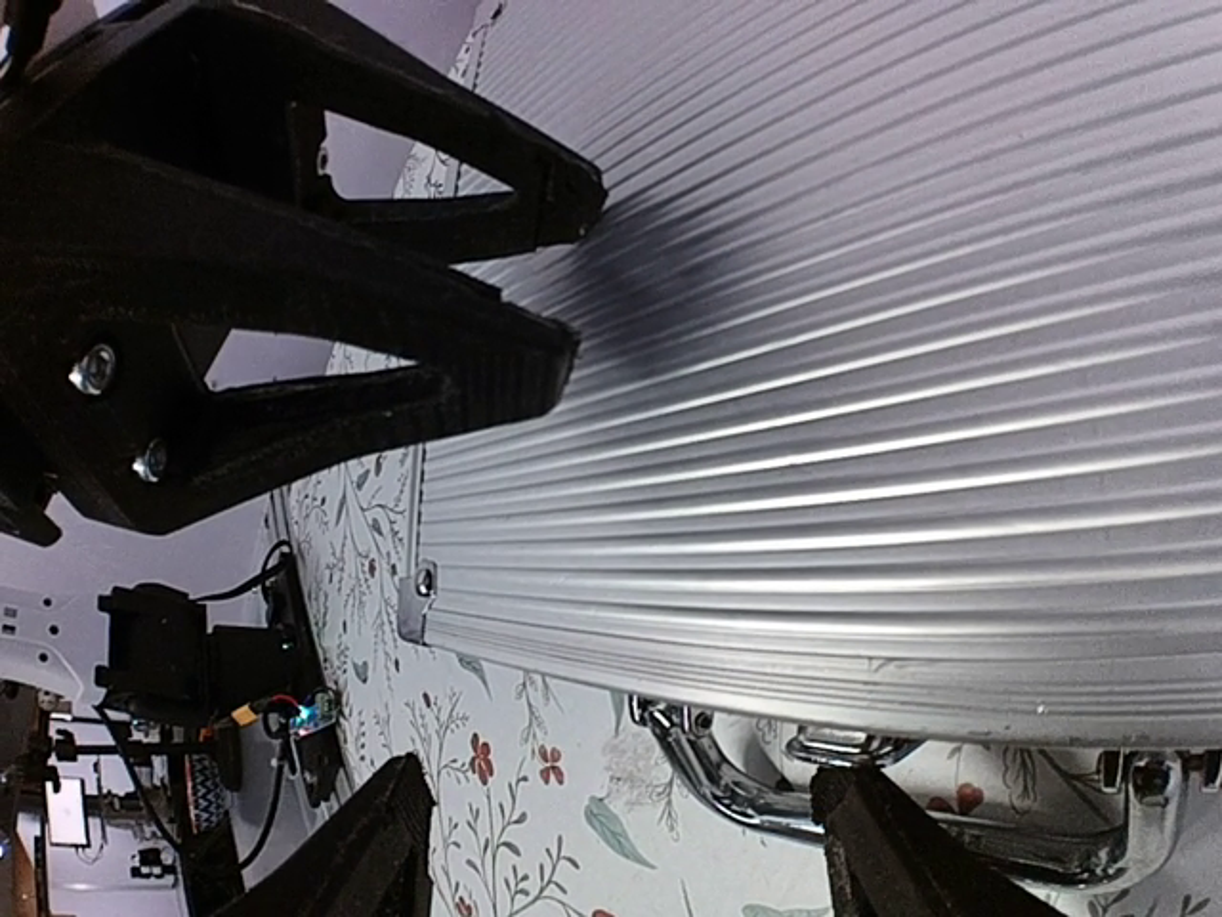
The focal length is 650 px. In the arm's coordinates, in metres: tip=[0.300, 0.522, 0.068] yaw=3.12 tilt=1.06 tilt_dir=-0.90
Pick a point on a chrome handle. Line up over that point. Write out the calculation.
Chrome handle: at (1104, 860)
Where the gripper would land: (807, 742)
Error right in the picture ≈ 0.064 m
Error up in the picture ≈ -0.022 m
Picture right, in the arm's axes = (cos(yaw), sin(yaw)) = (cos(3.12), sin(3.12)) = (-1.000, 0.022)
Picture up, in the arm's axes = (-sin(yaw), cos(yaw)) = (-0.022, -1.000)
Move = error right × picture right + error up × picture up = 0.064 × (-1.000, 0.022) + (-0.022) × (-0.022, -1.000) = (-0.064, 0.023) m
New position = tip + move = (0.300, 0.522) + (-0.064, 0.023) = (0.236, 0.545) m
Length of the move = √((-0.064)² + 0.023²) = 0.068 m
Lined up before moving (within 0.02 m)? 0.068 ≥ 0.02, so no
